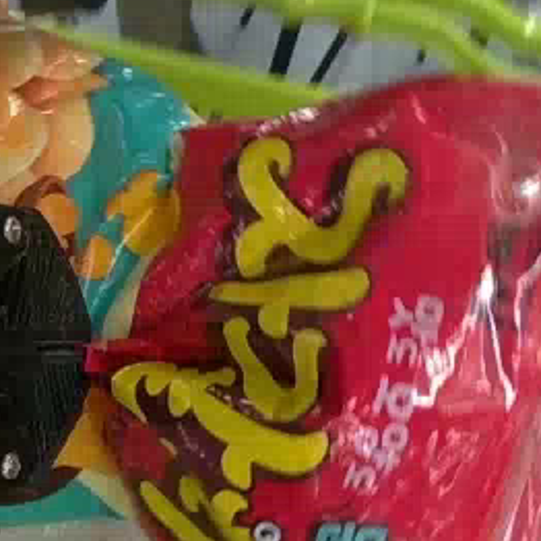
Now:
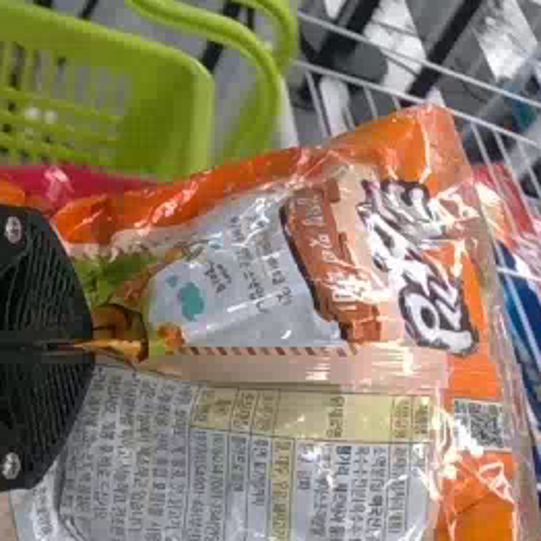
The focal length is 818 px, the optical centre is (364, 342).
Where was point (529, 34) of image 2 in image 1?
out of view
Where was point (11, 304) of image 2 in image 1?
on the gripper
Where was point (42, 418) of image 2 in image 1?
on the gripper
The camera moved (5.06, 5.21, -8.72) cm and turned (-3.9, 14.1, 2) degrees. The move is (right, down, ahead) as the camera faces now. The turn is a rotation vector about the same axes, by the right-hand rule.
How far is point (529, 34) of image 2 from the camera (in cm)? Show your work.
Match in image 1: out of view, so can't triangulate
Estimated depth: about 365.6 cm
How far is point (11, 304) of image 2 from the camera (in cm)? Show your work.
Match in image 1: it moves with the camera, so can't triangulate
Estimated depth: about 15.7 cm
